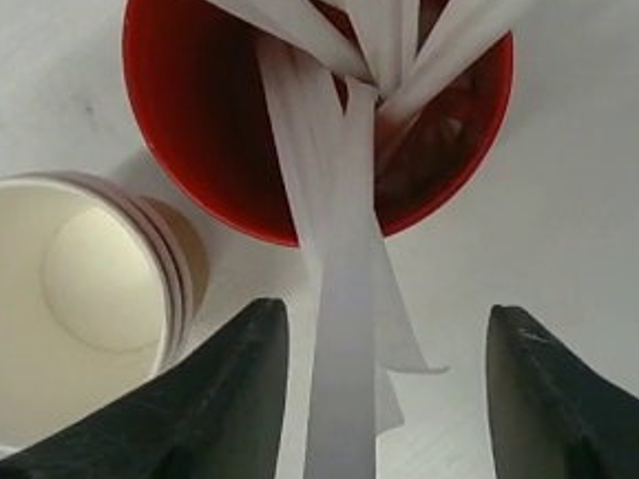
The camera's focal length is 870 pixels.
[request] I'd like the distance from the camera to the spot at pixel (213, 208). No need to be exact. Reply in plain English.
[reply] The depth of the spot at pixel (213, 208) is 24 centimetres.
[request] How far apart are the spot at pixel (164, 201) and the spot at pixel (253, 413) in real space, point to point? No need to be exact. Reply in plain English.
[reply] The actual distance between the spot at pixel (164, 201) and the spot at pixel (253, 413) is close to 28 centimetres.
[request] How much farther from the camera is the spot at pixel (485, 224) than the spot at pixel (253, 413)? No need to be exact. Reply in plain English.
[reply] The distance from the camera to the spot at pixel (485, 224) minus the distance to the spot at pixel (253, 413) comes out to 27 centimetres.
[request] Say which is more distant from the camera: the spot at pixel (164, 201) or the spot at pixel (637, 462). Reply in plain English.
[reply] Of the spot at pixel (164, 201) and the spot at pixel (637, 462), the camera is farther from the spot at pixel (164, 201).
